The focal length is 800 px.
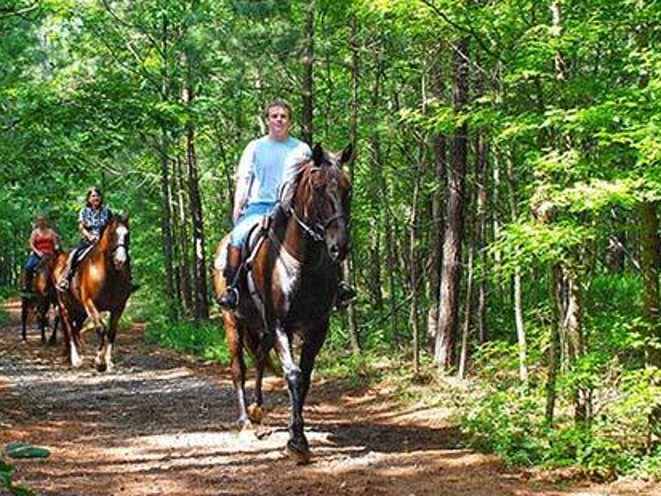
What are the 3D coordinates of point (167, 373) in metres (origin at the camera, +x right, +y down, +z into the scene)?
(-2.96, 2.28, 14.33)

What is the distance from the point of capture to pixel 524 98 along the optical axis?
9.07 m

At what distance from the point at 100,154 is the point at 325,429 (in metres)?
4.75

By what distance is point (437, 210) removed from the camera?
1429 cm

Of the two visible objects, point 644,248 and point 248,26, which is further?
point 248,26

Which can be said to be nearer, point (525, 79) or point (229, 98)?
point (525, 79)

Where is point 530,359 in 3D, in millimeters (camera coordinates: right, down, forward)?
(1892, 1053, 7633)

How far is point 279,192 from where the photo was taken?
7683mm

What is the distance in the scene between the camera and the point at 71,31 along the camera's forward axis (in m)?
21.4

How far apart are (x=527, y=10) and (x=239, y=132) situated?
14286 mm

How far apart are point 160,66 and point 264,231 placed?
48.0 feet

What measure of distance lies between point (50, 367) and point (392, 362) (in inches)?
255

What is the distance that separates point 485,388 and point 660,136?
5.04 metres

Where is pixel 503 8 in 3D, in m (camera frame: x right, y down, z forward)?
(1.60, -2.21, 7.40)

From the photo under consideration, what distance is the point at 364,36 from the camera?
14279mm

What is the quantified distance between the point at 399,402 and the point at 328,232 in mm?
4657

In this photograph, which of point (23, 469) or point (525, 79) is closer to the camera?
point (23, 469)

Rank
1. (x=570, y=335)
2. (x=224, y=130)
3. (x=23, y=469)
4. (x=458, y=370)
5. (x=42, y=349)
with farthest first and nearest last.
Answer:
1. (x=224, y=130)
2. (x=42, y=349)
3. (x=458, y=370)
4. (x=570, y=335)
5. (x=23, y=469)

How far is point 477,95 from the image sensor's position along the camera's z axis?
36.3 feet

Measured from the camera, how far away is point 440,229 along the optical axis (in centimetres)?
1444

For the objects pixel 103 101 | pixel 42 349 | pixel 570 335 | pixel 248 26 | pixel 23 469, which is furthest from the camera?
pixel 42 349

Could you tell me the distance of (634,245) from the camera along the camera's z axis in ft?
53.6

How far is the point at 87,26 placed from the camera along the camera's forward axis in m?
20.4
